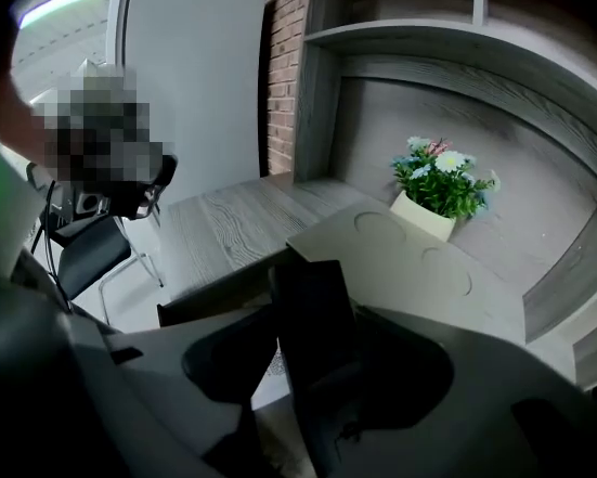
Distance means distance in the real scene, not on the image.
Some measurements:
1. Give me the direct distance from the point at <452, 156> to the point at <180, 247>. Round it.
41 cm
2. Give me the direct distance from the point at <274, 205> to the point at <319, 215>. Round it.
9 cm
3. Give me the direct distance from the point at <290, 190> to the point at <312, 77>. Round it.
27 cm
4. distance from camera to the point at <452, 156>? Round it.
14 cm
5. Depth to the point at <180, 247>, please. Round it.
24 cm
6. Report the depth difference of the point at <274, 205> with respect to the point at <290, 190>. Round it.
-6 cm
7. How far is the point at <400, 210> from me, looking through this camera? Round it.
25 cm
